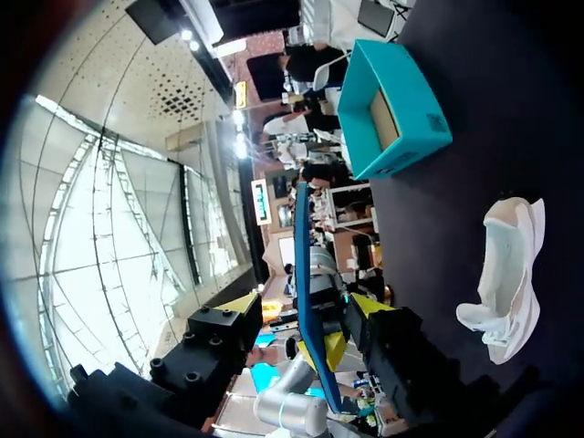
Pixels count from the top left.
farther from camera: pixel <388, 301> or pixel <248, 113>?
pixel <248, 113>
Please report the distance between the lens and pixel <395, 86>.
0.28 m
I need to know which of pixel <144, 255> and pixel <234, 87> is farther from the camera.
pixel <234, 87>
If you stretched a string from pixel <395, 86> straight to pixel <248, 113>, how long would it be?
6.64 m
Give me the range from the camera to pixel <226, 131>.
5.77 m
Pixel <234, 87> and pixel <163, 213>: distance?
4.44 m
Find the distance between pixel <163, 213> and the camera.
4.26 m
